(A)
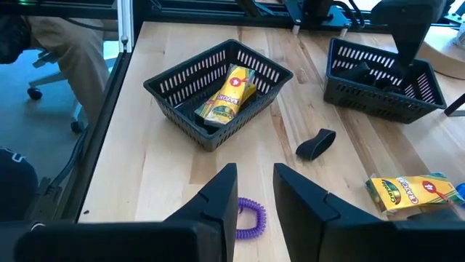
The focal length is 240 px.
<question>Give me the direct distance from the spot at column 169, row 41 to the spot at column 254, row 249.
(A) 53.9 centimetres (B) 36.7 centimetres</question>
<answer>(B) 36.7 centimetres</answer>
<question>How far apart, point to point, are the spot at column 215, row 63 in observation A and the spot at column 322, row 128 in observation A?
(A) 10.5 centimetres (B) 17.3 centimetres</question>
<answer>(B) 17.3 centimetres</answer>
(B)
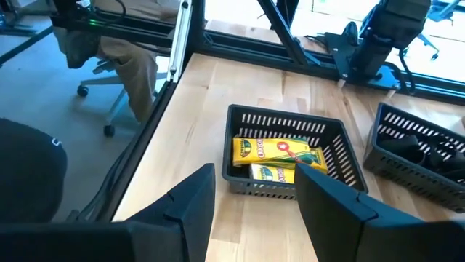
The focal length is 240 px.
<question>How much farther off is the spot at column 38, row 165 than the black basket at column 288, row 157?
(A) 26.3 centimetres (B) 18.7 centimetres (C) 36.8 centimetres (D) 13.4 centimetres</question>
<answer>(A) 26.3 centimetres</answer>
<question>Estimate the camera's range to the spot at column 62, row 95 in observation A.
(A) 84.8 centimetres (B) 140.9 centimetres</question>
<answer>(B) 140.9 centimetres</answer>
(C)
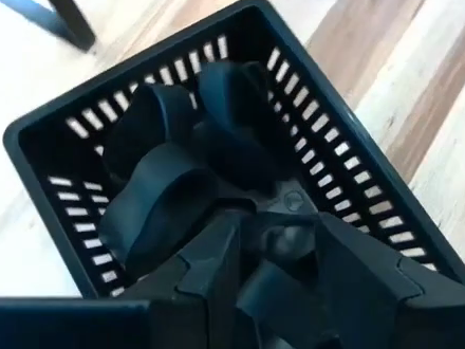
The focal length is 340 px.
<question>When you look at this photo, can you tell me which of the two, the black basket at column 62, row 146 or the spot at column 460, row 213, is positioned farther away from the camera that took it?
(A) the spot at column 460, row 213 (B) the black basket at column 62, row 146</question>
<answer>(A) the spot at column 460, row 213</answer>
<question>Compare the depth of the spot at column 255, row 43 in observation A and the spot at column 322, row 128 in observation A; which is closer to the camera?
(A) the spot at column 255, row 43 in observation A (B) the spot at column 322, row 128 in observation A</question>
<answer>(B) the spot at column 322, row 128 in observation A</answer>
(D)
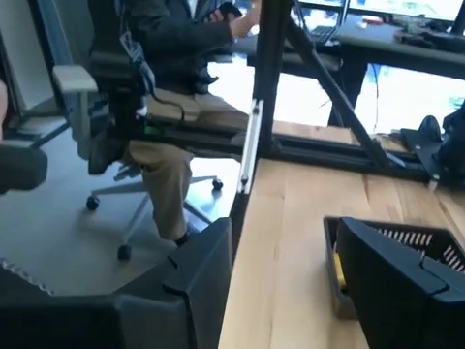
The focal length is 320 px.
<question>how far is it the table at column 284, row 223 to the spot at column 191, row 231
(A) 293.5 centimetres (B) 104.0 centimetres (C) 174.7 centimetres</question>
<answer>(B) 104.0 centimetres</answer>
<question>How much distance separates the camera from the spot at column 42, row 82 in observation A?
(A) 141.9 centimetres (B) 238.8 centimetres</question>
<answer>(A) 141.9 centimetres</answer>
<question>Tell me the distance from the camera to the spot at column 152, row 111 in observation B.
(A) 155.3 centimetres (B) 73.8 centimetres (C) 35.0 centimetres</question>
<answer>(C) 35.0 centimetres</answer>
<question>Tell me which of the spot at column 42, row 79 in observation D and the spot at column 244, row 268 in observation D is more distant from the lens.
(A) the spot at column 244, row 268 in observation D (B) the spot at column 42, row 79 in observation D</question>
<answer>(B) the spot at column 42, row 79 in observation D</answer>
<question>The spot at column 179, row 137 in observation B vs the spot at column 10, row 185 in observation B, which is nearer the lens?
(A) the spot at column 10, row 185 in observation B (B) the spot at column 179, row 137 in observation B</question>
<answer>(B) the spot at column 179, row 137 in observation B</answer>
